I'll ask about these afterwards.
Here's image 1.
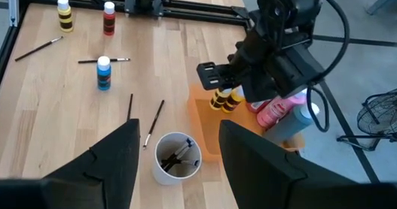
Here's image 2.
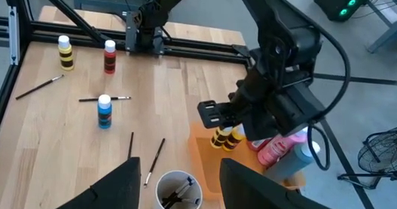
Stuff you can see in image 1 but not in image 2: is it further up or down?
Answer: down
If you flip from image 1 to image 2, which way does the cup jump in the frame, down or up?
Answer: down
